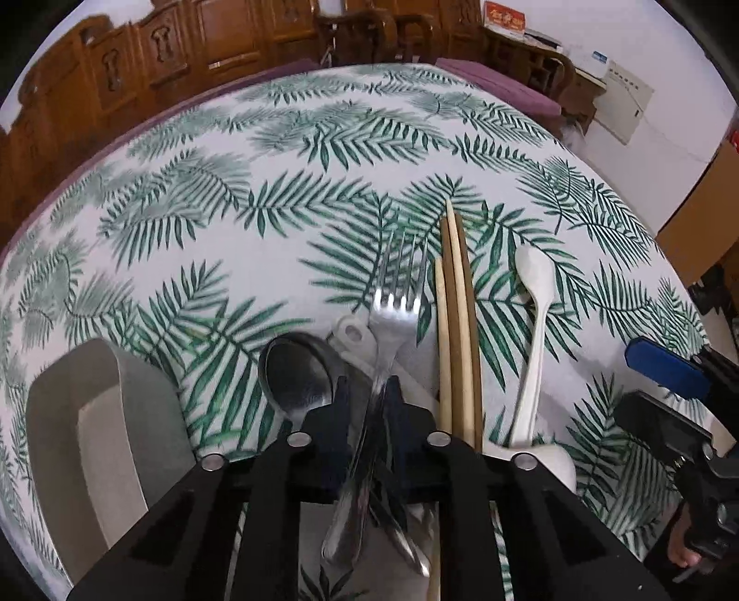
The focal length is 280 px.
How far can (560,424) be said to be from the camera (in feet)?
0.441

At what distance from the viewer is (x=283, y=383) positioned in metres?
0.130

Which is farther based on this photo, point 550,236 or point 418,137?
point 418,137

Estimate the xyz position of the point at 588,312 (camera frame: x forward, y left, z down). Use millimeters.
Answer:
(170, -167, -2)

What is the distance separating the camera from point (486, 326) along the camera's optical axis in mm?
162

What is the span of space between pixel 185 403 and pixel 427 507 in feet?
0.472

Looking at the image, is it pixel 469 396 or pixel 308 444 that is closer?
pixel 308 444

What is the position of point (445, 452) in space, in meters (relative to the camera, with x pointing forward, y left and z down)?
(0.072, -0.022, 0.039)

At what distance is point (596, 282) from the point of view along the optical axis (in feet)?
0.600

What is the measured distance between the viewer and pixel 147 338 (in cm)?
15.1

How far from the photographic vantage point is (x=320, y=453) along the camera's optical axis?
7.6 centimetres

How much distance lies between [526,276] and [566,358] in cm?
6.2

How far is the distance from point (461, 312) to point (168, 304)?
0.191 metres

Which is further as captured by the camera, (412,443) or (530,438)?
(530,438)

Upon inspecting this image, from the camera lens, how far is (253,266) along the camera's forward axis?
17.7cm

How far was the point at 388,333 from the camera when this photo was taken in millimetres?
154

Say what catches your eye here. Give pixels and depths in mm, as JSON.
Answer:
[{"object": "counter", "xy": [324, 137], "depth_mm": 251}]

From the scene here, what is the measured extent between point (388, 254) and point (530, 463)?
0.149 m
